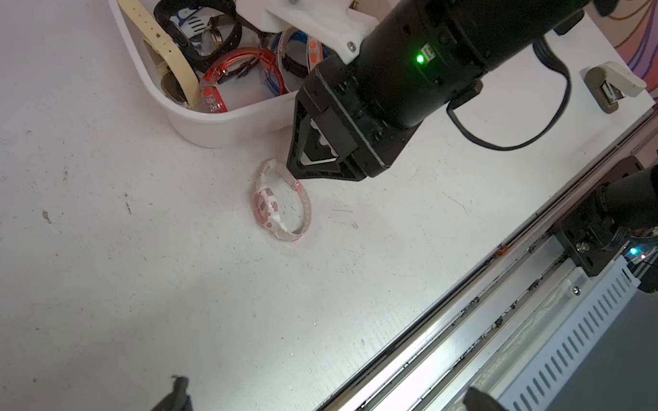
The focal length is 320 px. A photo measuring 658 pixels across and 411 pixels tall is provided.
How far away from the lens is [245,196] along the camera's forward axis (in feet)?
0.967

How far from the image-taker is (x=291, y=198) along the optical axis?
0.306 m

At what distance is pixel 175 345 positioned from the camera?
0.241 m

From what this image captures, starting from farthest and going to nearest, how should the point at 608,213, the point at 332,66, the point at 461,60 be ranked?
the point at 608,213 > the point at 332,66 > the point at 461,60

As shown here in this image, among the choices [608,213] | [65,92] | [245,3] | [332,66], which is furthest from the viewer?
[608,213]

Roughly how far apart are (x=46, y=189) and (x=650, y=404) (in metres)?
0.609

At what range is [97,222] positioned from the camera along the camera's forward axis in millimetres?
254

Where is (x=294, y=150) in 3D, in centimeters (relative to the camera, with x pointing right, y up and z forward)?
(-2.7, 4.0, 25.7)

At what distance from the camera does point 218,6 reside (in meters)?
0.315

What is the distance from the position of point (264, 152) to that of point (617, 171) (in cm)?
46.2

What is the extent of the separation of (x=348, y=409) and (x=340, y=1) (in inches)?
11.01

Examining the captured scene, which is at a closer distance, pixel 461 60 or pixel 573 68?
pixel 461 60

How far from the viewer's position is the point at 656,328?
37.4cm

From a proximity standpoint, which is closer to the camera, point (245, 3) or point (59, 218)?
point (245, 3)

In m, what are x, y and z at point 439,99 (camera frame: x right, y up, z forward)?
(0.061, 0.055, 0.187)

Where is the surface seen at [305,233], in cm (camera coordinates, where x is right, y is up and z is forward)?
(-2.2, -2.5, 29.9)

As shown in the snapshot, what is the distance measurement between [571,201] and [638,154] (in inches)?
6.62

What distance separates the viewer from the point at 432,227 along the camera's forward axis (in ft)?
1.115

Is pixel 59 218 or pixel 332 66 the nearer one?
pixel 332 66

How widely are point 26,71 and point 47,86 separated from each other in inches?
0.80

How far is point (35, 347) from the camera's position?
217 mm

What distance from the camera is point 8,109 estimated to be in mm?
264

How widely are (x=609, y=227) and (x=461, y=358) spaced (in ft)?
0.807
